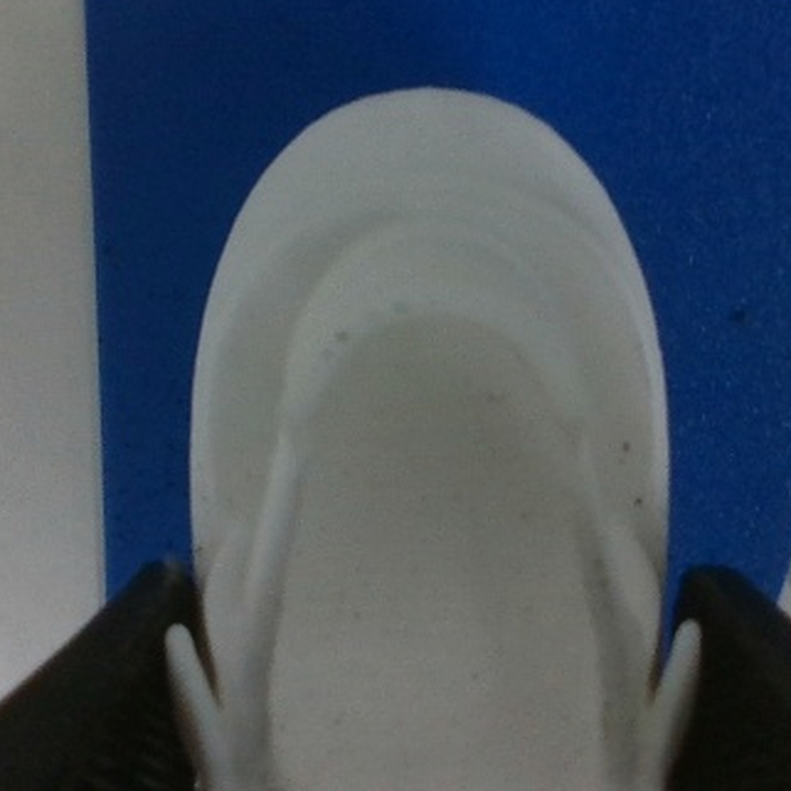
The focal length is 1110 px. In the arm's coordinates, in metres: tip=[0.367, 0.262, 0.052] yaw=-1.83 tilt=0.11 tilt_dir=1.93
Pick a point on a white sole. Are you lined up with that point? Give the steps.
White sole: pixel (427, 447)
Where the gripper would land: (419, 680)
Gap right in the image: about 0.001 m
Gap up in the image: about 0.029 m
Image right, in the arm's axes = (cos(yaw), sin(yaw)) = (cos(-1.83), sin(-1.83)) = (-0.256, -0.967)
Image up, in the arm's axes = (-sin(yaw), cos(yaw)) = (0.967, -0.256)
Move = gap right * image right + gap up * image up = 0.001 * (-0.256, -0.967) + 0.029 * (0.967, -0.256) = (0.028, -0.008) m
Target = tip + move = (0.367, 0.262) + (0.028, -0.008) = (0.395, 0.254) m
Distance to move = sqrt(0.028^2 + (-0.008)^2) = 0.029 m
Lined up (within 0.02 m)? 0.029 >= 0.02, so no
